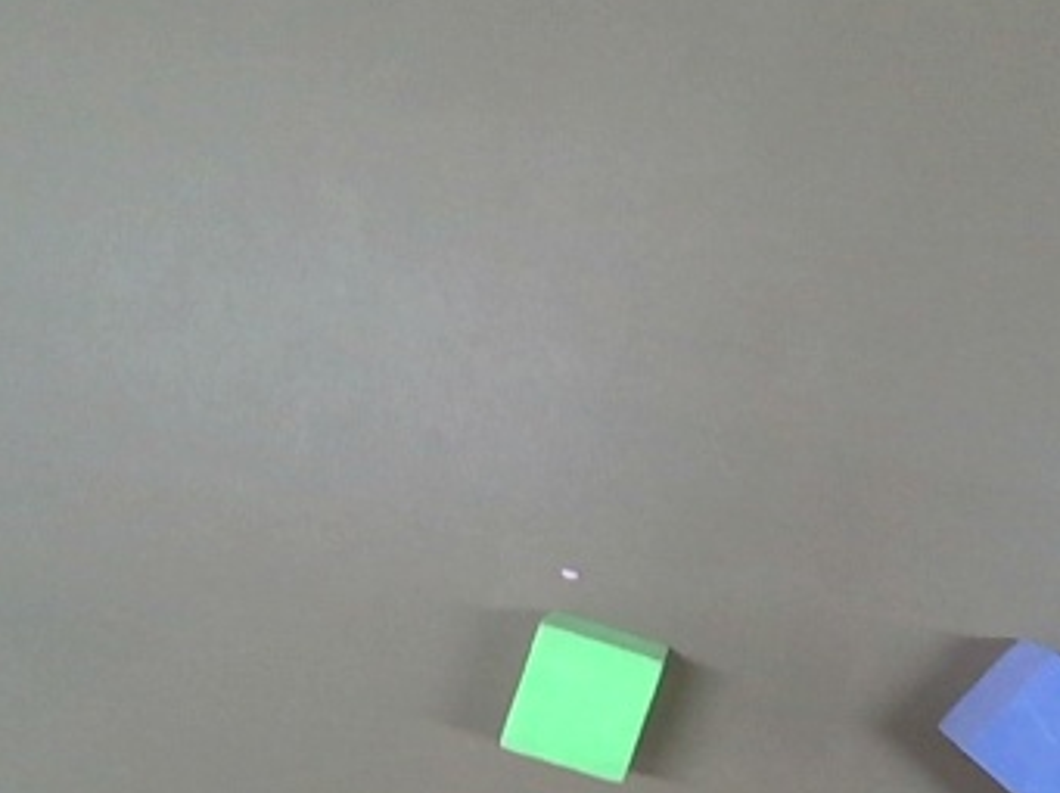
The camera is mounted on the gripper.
<question>What would you say the width of the green cube at <585, 698> is? (Unit: mm)</question>
<answer>63</answer>
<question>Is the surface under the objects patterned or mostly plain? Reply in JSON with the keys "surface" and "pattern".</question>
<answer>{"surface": "grey-brown", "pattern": "mostly plain"}</answer>
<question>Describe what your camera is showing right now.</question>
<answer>A bright green block and a partly visible blue block rest near the bottom of a plain grey-brown surface, with a tiny white speck just above the green one.</answer>
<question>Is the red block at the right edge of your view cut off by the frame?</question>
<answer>The block at the right edge is cut off by the frame, but it's blue, not red.</answer>
<question>Estimate the camera's range to the green cube at <585, 698>. (Unit: mm)</question>
<answer>552</answer>
